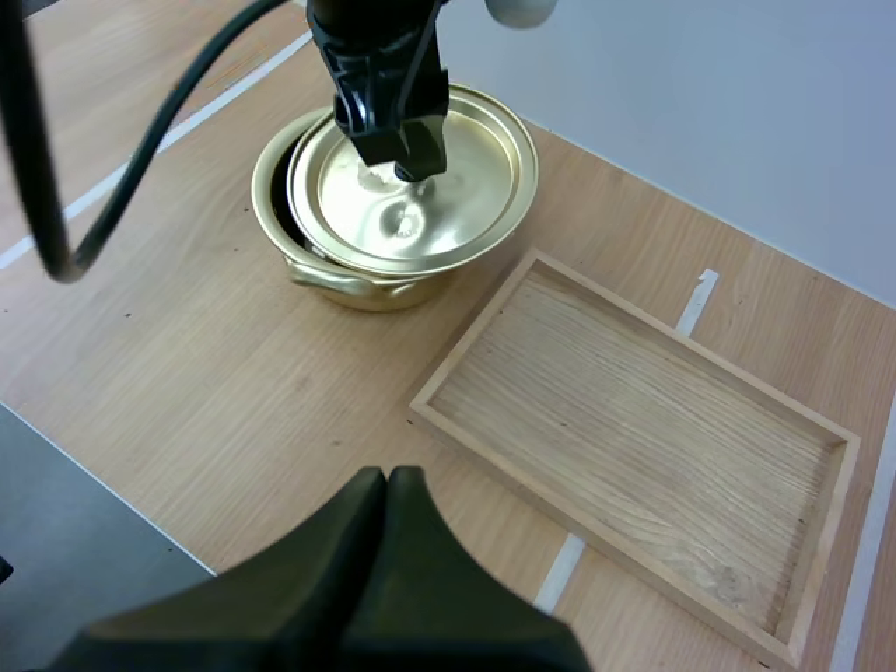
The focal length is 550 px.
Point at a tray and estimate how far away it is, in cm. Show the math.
Pixel: (658, 419)
Endpoints: (473, 322), (826, 560)
Size in the image = sqrt((826 - 473)**2 + (560 - 322)**2) = 426 px
Physical size ~ 26.0 cm
Depth = focal length * physical size / size in the image = 550 * 26.0 / 426 = 33.6 cm
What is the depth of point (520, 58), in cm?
47.2
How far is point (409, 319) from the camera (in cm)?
40.2
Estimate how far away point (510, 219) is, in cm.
34.5
